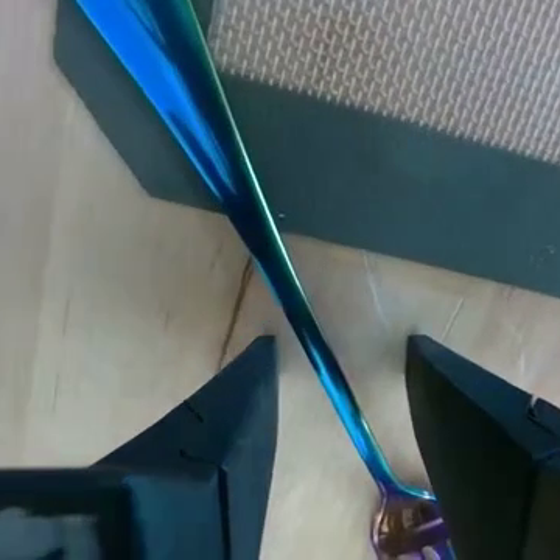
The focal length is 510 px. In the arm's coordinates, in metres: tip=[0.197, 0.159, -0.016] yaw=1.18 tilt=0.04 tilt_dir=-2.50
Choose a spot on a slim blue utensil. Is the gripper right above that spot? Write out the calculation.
Slim blue utensil: pixel (279, 280)
Going straight down, the gripper lands at: (354, 363)
Error right in the image: about -0.015 m
Error up in the image: about 0.021 m
Image right, in the arm's axes = (cos(yaw), sin(yaw)) = (cos(1.18), sin(1.18)) = (0.381, 0.925)
Image up, in the arm's axes = (-sin(yaw), cos(yaw)) = (-0.925, 0.381)
Move = error right * image right + error up * image up = -0.015 * (0.381, 0.925) + 0.021 * (-0.925, 0.381) = (-0.025, -0.006) m
Target = tip + move = (0.197, 0.159) + (-0.025, -0.006) = (0.172, 0.153) m
Length of the move = sqrt((-0.025)^2 + (-0.006)^2) = 0.026 m
Lined up (within 0.02 m)? 0.026 >= 0.02, so no
